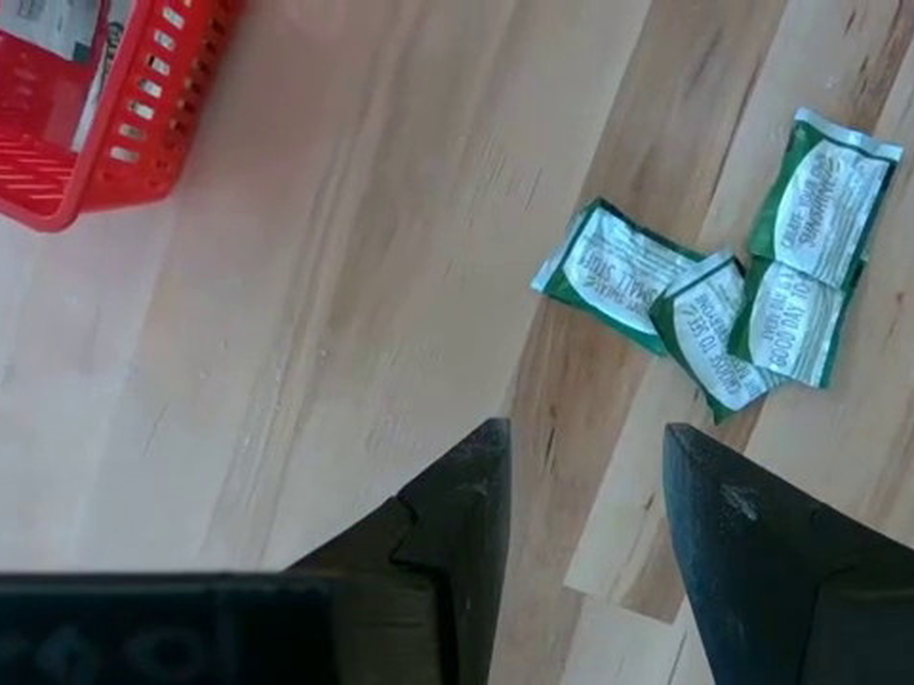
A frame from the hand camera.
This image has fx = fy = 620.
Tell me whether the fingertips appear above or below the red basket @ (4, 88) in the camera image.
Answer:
Below.
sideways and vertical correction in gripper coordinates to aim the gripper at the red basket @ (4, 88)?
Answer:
Left by 19.8 cm, up by 6.8 cm.
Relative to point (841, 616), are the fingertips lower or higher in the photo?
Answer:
Higher.
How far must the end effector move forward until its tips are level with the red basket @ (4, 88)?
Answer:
About 13.5 cm.
